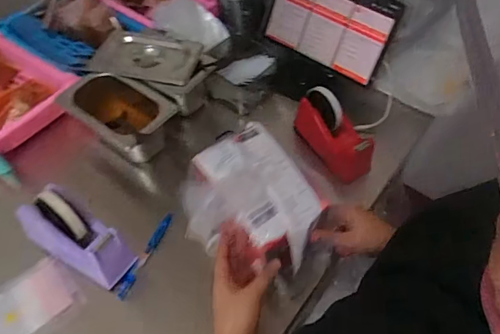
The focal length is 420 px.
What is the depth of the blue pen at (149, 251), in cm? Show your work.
Edge pixels: (171, 213), (118, 297)
Physical size across the view ≈ 14.7 cm
Apparent size = √((171 − 118)² + (297 − 213)²) = 99 px
Distance = focal length × physical size / apparent size = 420 × 14.7 / 99 = 62.4 cm
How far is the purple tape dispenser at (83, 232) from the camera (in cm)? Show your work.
Edge pixels: (23, 204), (121, 279)
Physical size across the view ≈ 16.9 cm
Apparent size = √((121 − 23)² + (279 − 204)²) = 123 px
Distance = focal length × physical size / apparent size = 420 × 16.9 / 123 = 57.7 cm
